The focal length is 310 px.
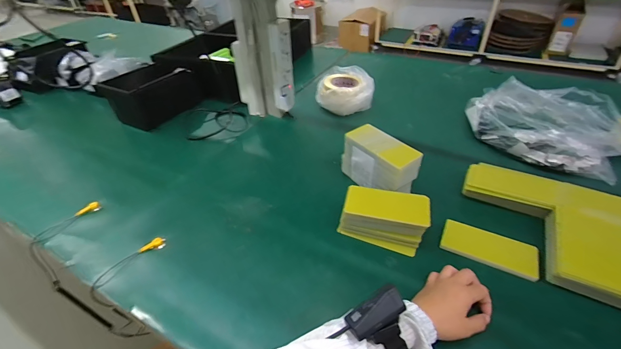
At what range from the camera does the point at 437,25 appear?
2517 millimetres

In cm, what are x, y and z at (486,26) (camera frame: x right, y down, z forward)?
(127.5, -107.2, 223.7)

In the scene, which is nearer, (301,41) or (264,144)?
(264,144)

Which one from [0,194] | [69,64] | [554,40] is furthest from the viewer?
[554,40]

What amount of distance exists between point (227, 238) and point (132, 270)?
0.162 m

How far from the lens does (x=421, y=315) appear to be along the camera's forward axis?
1.251 feet

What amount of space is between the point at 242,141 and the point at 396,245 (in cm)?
46.5

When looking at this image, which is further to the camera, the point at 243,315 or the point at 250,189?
the point at 250,189

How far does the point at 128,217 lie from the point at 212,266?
0.226m

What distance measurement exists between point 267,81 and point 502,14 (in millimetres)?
2312

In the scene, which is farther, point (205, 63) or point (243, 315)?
point (205, 63)

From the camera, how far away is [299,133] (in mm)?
822

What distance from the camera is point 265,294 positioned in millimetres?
489

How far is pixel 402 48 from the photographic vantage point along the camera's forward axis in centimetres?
266.3

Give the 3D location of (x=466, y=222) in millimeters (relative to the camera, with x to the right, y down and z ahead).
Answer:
(280, 86, 555)

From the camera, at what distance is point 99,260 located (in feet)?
1.715

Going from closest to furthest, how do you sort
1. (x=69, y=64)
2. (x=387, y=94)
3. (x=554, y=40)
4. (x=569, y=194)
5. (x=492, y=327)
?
(x=492, y=327), (x=569, y=194), (x=387, y=94), (x=69, y=64), (x=554, y=40)

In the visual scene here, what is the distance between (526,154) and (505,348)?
17.79 inches

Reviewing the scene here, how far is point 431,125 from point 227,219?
606mm

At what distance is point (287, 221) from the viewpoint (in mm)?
591

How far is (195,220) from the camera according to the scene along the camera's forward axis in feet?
2.008

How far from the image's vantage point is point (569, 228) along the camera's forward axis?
0.530 metres

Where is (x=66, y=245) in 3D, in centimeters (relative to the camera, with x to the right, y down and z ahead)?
(-42.7, 12.4, 54.2)
